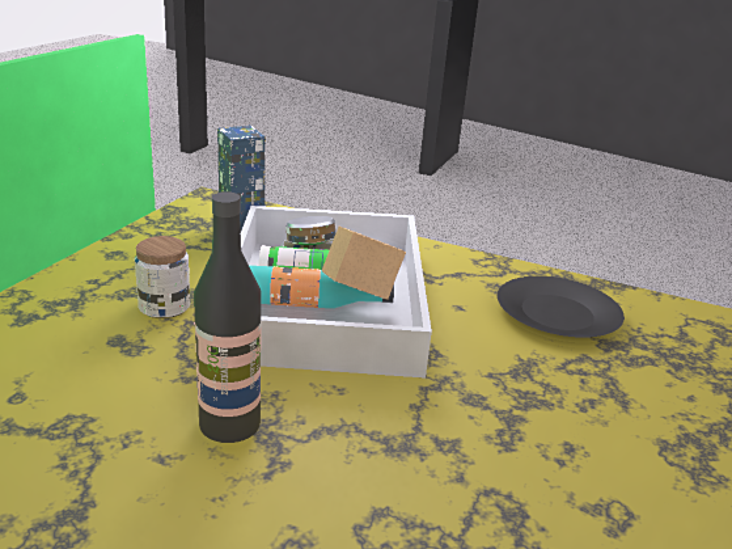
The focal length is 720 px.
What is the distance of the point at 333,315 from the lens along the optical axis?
3.724ft

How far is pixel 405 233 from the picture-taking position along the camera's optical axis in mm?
1336

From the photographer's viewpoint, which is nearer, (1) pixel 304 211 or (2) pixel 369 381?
(2) pixel 369 381

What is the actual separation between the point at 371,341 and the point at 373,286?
0.09 metres

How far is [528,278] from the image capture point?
1.27 meters

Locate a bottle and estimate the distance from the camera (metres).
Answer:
(228,333), 0.786 metres

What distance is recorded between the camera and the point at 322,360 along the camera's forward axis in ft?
3.27

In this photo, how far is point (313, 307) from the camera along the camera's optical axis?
1.13 metres

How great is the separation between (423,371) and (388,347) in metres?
0.06

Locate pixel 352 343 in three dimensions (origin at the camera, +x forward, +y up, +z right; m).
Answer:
(0.985, -0.095, -0.018)

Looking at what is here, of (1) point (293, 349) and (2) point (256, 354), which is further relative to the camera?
(1) point (293, 349)

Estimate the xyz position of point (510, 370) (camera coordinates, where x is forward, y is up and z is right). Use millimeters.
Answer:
(1044, -135, 203)

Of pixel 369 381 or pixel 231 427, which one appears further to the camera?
pixel 369 381

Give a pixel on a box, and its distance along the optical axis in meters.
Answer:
[363, 262], 1.026 meters

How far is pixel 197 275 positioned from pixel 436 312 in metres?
0.41

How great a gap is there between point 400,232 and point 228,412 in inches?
23.48

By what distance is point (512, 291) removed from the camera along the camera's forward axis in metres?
1.23

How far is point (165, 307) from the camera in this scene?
3.534 ft

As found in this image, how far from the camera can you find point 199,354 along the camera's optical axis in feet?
2.67
